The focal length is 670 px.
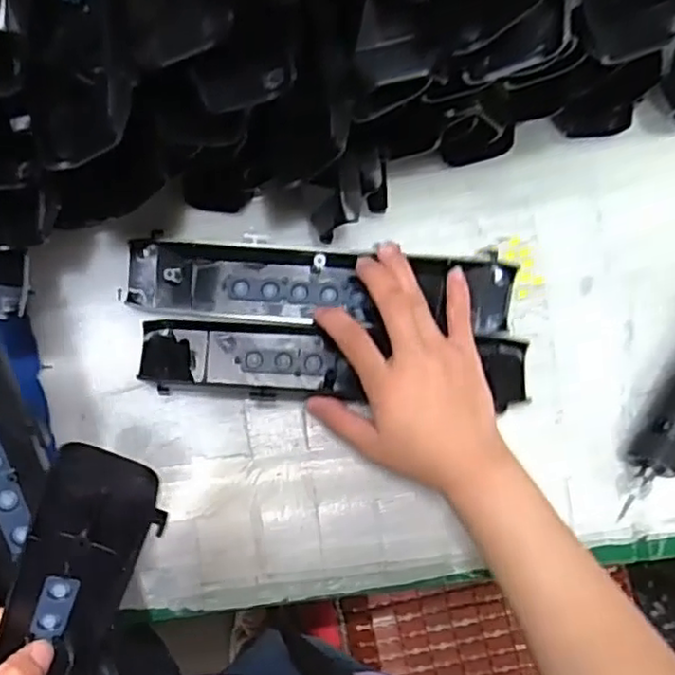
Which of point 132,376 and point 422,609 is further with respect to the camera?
point 422,609

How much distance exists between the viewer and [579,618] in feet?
1.276

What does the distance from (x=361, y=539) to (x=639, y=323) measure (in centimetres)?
24.9

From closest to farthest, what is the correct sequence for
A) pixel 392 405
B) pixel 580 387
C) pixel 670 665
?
pixel 670 665 → pixel 392 405 → pixel 580 387

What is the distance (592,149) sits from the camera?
563 millimetres

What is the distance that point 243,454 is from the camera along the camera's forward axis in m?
0.490

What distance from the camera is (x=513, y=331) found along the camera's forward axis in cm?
53.1

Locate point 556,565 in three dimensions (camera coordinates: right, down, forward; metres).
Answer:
(0.127, 0.138, 0.408)

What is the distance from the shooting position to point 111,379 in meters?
0.486

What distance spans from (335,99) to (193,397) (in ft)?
0.734

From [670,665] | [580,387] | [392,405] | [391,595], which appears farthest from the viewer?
[391,595]

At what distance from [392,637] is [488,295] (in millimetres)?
438

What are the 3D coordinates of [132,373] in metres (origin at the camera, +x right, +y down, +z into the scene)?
(-0.155, 0.027, 0.488)

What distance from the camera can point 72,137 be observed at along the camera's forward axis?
31.1 cm

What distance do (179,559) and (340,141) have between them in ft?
0.965

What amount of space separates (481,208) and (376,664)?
0.510m

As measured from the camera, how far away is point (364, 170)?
1.604 ft

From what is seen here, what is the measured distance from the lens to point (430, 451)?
1.465ft

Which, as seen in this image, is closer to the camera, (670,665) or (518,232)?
(670,665)

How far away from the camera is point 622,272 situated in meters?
0.554

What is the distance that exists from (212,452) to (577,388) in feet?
0.879

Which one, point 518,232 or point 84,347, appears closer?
point 84,347

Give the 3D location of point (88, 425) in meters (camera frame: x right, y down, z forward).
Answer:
(-0.189, 0.066, 0.478)
